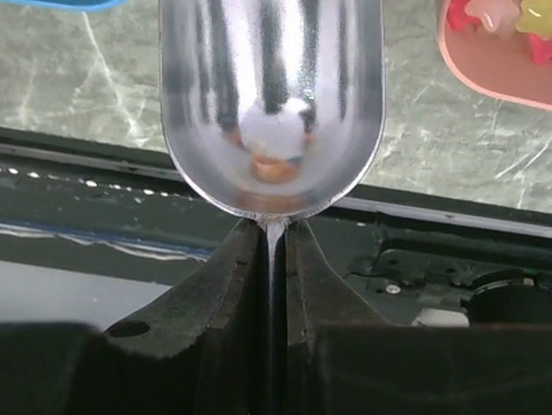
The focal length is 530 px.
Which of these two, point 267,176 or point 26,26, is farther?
point 26,26

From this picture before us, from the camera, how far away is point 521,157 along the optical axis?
0.943ft

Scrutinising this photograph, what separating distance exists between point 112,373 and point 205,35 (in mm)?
94

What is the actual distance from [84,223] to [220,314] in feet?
1.087

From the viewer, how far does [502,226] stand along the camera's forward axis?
1.145 feet

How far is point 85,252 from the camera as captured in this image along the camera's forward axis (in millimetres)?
412

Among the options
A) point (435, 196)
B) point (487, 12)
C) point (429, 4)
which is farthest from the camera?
point (435, 196)

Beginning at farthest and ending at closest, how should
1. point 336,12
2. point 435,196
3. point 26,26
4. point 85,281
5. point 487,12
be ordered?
point 85,281 > point 435,196 > point 26,26 > point 487,12 > point 336,12

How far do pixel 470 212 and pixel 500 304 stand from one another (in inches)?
2.52

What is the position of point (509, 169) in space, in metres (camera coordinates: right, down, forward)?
(0.133, -0.021, 0.296)

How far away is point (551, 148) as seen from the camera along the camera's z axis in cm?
27.9

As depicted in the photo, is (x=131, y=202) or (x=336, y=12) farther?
(x=131, y=202)

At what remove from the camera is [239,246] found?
0.120 metres

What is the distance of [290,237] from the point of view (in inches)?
4.96

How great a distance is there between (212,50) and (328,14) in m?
0.027

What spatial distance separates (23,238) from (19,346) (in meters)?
0.414

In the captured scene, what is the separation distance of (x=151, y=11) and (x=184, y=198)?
137mm

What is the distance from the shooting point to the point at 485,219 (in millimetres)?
346

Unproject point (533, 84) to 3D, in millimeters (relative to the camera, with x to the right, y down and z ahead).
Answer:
(106, -50, 210)

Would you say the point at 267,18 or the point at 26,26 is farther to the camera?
the point at 26,26

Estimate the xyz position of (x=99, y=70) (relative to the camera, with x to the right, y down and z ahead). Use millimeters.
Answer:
(-93, -72, 278)

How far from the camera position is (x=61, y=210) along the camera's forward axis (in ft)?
1.246

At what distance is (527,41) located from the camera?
0.213 m
